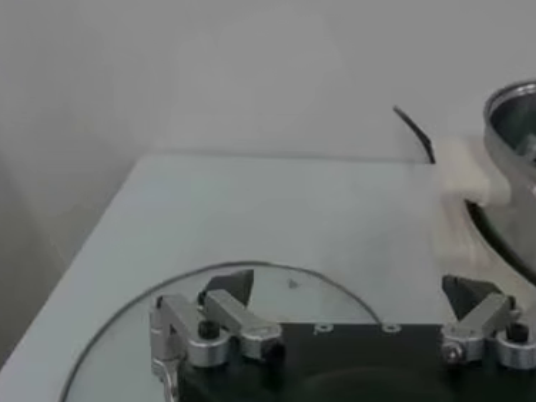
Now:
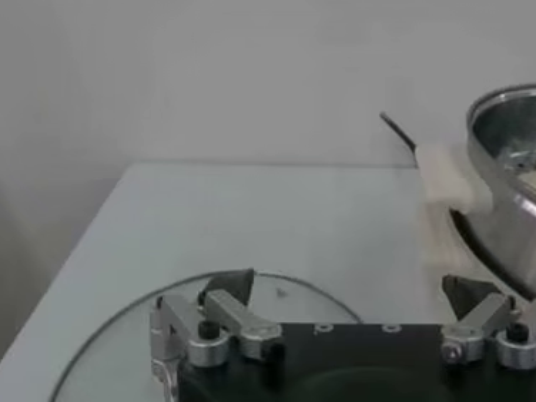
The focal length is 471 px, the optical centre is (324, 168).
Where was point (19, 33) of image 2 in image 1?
[36, 24]
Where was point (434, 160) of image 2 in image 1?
[450, 152]
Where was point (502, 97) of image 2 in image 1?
[520, 91]
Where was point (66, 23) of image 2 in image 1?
[82, 14]
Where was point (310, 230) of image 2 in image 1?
[322, 223]
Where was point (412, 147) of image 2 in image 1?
[426, 142]
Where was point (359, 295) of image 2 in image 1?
[372, 288]
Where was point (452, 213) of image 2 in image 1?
[469, 205]
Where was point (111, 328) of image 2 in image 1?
[125, 316]
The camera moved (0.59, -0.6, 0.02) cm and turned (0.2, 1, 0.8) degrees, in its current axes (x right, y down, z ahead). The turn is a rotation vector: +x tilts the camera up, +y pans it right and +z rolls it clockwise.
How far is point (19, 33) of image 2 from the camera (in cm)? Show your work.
In image 1: (36, 24)
Lens distortion: small
With the camera's turn undone = (36, 24) rotated by (-0.2, -1, -0.8) degrees = (23, 28)
Shift in y = 28 − 33 = -5 px, too small to triangulate
Depth by eye ≈ 60.9 cm
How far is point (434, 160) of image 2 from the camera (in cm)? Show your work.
In image 1: (450, 152)
Lens distortion: small
With the camera's turn undone = (450, 152) rotated by (-0.2, -1, -0.8) degrees = (441, 152)
Shift in y = 152 − 160 = -8 px, too small to triangulate
Depth by eye ≈ 36.5 cm
